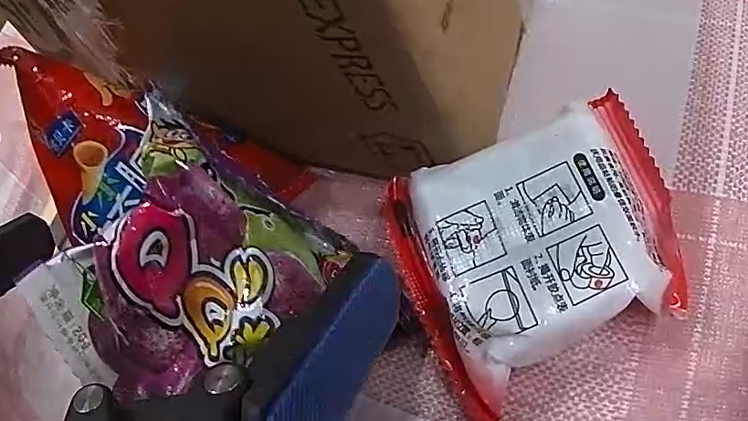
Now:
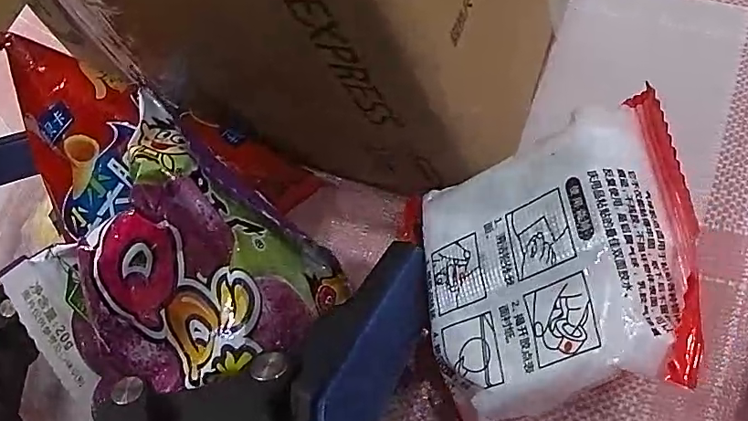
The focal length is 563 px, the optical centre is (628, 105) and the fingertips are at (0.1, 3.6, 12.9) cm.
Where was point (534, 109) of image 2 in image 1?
[511, 94]
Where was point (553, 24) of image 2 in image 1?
[523, 16]
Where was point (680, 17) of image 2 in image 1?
[639, 4]
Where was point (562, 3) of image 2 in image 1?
out of view
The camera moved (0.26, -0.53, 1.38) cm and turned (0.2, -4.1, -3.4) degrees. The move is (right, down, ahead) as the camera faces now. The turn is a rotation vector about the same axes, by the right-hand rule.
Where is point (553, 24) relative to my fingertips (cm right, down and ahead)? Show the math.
Match in image 1: (523, 16)
Lens distortion: too large to triangulate
Depth ≈ 15.8 cm
Right of the camera = (x − centre x) × depth ÷ focal length = (553 − 628) × 15.8 ÷ 563 = -2.1 cm
Down from the camera = (y − centre y) × depth ÷ focal length = (24 − 105) × 15.8 ÷ 563 = -2.3 cm
From the fingertips = (right, down, depth) − fingertips = (-2.1, -2.3, 15.8) − (0.1, 3.6, 12.9) = (-2.2, -5.9, 2.9) cm
Is that point where the fingertips would close? no
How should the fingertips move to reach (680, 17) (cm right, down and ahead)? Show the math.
Match in image 1: (639, 4)
Lens distortion: small
Without the rotation = (639, 4) rotated by (-0.2, 4.1, 3.4) degrees = (685, 8)
Shift in y = 8 − 17 = -9 px, too small to triangulate
Depth ≈ 16.7 cm
Right of the camera = (x − centre x) × depth ÷ focal length = (680 − 628) × 16.7 ÷ 563 = 1.5 cm
Down from the camera = (y − centre y) × depth ÷ focal length = (17 − 105) × 16.7 ÷ 563 = -2.6 cm
From the fingertips = (right, down, depth) − fingertips = (1.5, -2.6, 16.7) − (0.1, 3.6, 12.9) = (1.4, -6.2, 3.8) cm
Is that point where the fingertips would close? no
